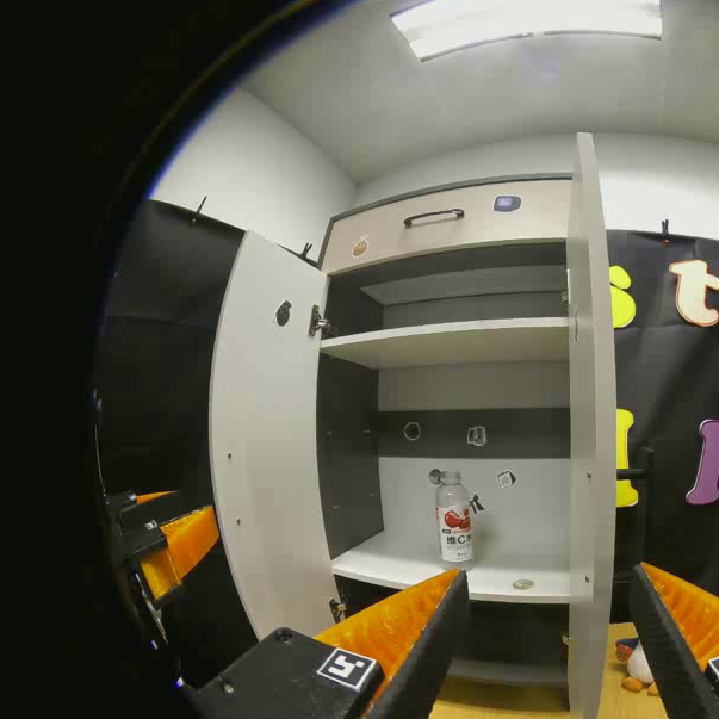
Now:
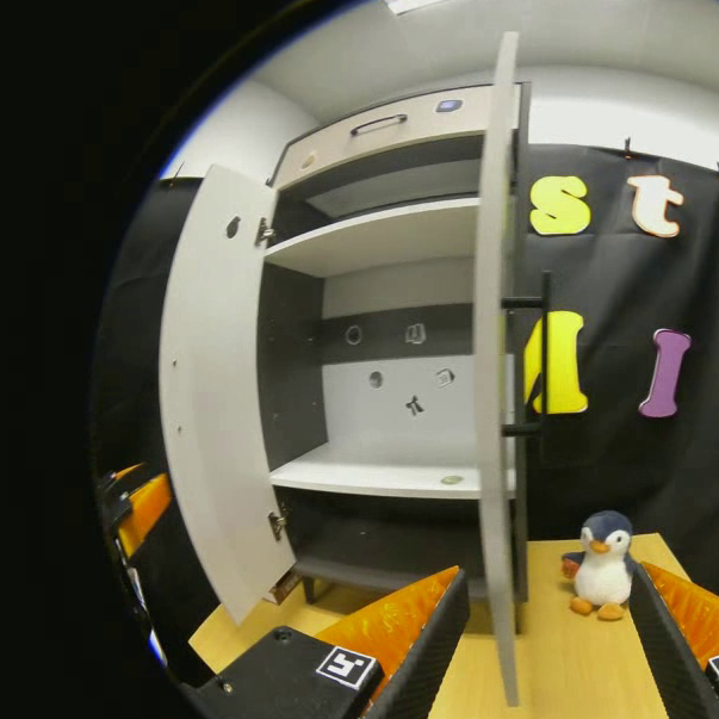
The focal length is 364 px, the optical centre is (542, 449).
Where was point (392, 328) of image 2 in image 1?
[453, 428]
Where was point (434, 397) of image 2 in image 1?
[496, 498]
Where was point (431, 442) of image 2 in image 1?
[495, 543]
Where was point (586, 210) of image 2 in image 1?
[631, 302]
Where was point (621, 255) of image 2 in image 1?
[667, 348]
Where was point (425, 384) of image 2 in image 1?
[486, 485]
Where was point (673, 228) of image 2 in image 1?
[713, 316]
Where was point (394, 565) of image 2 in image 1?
[458, 653]
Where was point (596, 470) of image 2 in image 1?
[644, 558]
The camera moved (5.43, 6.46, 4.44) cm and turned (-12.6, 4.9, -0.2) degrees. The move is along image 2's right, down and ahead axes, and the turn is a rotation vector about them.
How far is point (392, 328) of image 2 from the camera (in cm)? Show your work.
Same point in image 1: (453, 428)
Lens distortion: too large to triangulate
Estimated depth ≈ 59.4 cm
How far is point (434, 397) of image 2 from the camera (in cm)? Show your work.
Same point in image 1: (496, 498)
Lens distortion: too large to triangulate
Estimated depth ≈ 64.0 cm
